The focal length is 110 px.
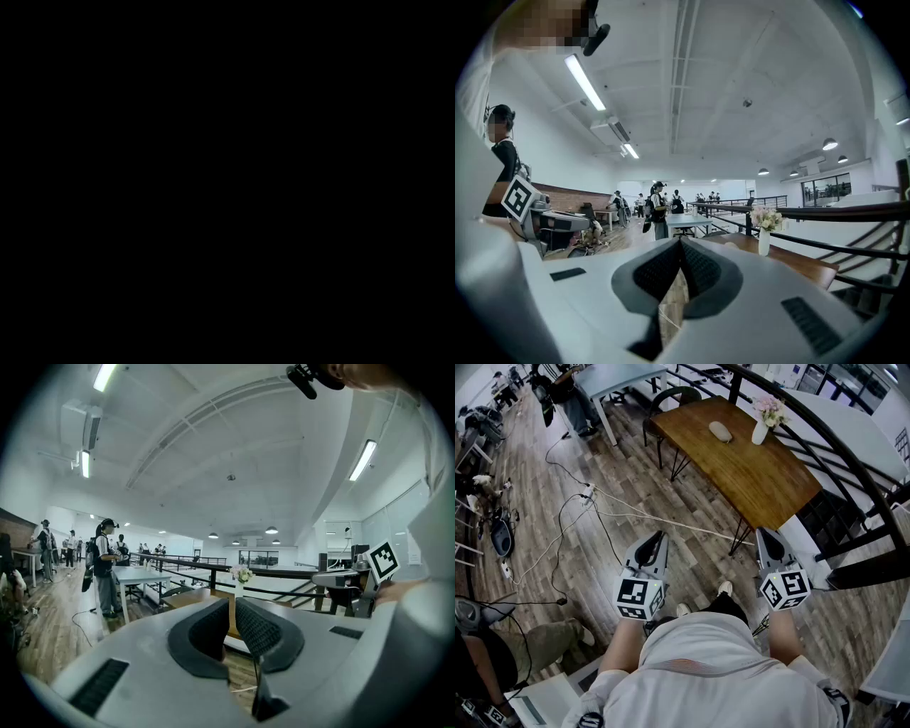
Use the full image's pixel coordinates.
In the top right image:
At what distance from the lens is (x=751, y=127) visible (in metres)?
3.076

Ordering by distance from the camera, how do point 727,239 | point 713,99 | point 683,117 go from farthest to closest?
point 683,117 > point 713,99 > point 727,239

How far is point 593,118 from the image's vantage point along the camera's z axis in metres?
2.178

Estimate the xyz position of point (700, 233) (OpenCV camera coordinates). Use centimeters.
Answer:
(51.2, 141.2, 283.5)

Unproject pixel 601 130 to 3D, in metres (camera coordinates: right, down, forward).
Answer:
(-1.958, -1.287, 2.097)

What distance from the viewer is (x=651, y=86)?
1785 millimetres

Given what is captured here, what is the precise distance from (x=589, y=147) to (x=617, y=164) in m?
1.753

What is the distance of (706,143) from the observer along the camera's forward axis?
4.171 metres

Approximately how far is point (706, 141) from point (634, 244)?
13.863ft

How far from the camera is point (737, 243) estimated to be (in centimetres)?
80.6

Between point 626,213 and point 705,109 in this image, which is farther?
point 626,213

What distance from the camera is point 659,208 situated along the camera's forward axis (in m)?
2.041

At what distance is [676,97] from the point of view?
2.114 m

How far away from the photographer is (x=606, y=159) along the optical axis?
13.976 feet

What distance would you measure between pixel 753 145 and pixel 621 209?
6.404 m

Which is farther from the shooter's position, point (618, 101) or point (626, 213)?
point (626, 213)

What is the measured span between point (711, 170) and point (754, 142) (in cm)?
228.9
